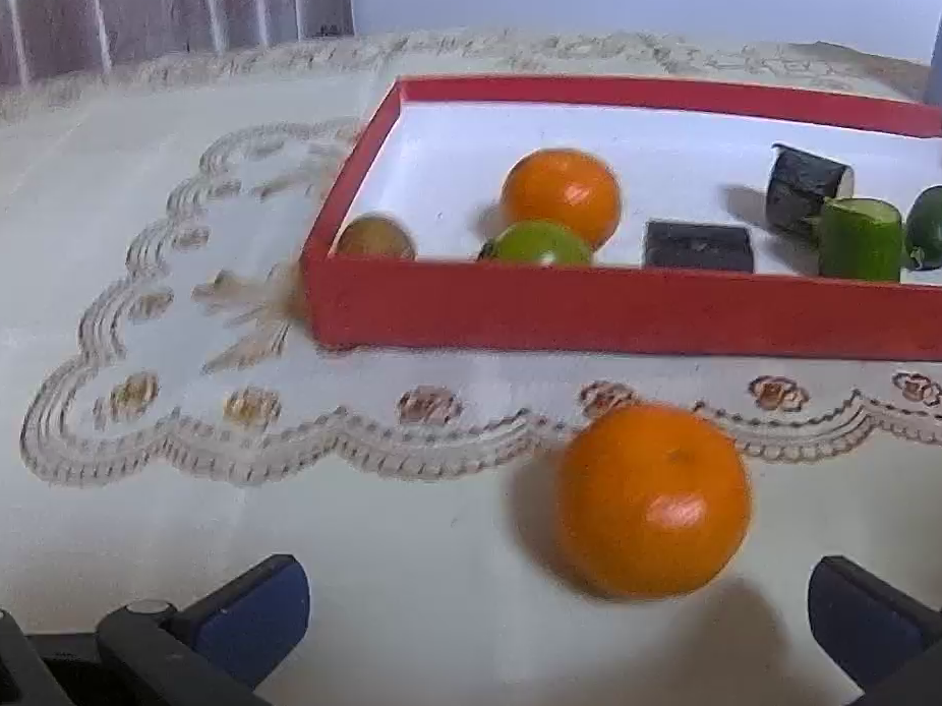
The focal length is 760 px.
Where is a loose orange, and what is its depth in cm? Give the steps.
Pixel: (655, 499)
Edges: (553, 499), (752, 506)
Apparent size = √((752 − 553)² + (506 − 499)²) = 199 px
Real size ≈ 4.1 cm
Depth = focal length × real size / apparent size = 760 × 4.1 / 199 = 15.7 cm
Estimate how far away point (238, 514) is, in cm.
17.4
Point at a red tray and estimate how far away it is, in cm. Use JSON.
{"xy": [722, 320], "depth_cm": 22.3}
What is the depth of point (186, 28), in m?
0.90
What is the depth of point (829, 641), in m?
0.12
